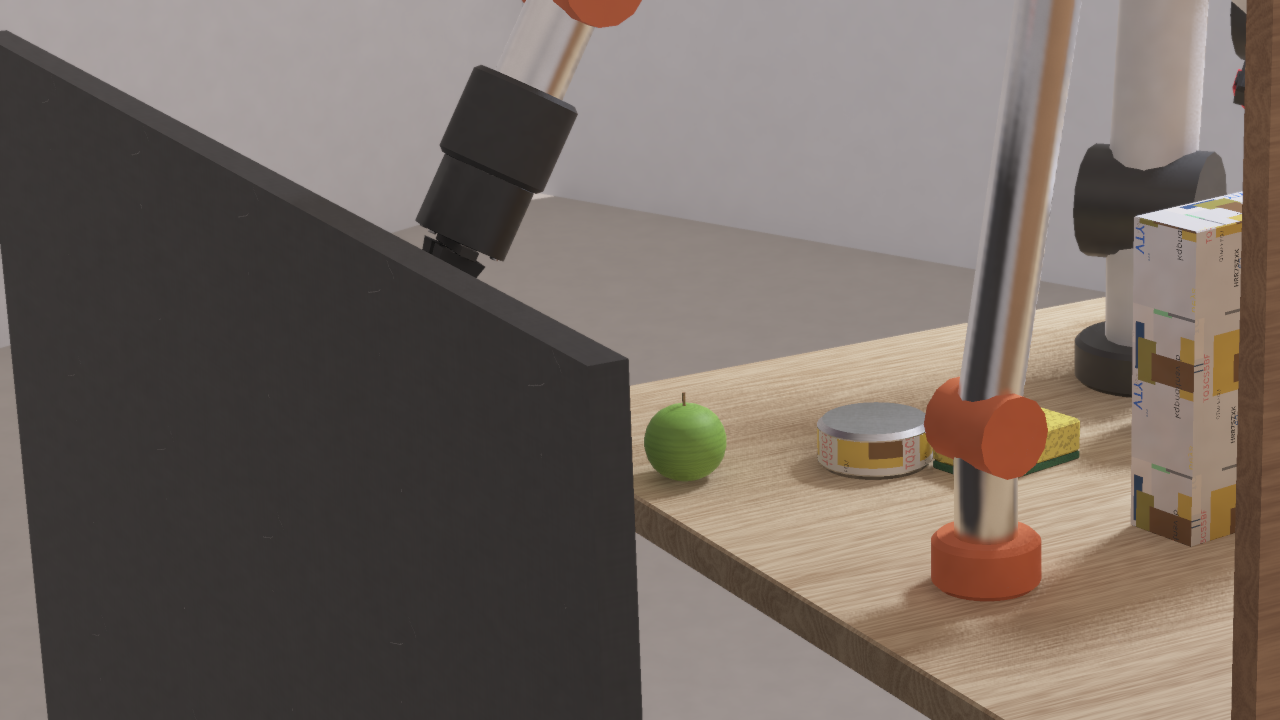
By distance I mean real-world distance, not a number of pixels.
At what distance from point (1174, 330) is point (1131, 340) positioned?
361mm

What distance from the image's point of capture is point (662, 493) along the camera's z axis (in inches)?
86.48

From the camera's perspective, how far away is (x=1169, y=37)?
2.33 meters

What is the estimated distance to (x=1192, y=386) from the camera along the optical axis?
6.625 ft

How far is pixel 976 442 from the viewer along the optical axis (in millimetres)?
1935

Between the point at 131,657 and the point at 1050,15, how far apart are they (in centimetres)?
75.1

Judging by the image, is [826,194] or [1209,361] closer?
[1209,361]

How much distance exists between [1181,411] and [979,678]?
0.29 metres

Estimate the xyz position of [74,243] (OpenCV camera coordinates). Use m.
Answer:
(-0.376, -0.078, 2.016)

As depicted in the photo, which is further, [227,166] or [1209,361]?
[1209,361]

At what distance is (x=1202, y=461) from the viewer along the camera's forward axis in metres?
2.04

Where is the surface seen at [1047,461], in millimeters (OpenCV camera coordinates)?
(298, 74, 2217)

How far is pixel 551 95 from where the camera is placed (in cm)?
168.8

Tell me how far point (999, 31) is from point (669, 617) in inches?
81.44

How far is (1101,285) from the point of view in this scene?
615.6cm

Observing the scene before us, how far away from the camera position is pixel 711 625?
449.2cm

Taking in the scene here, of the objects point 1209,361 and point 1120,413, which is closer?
point 1209,361
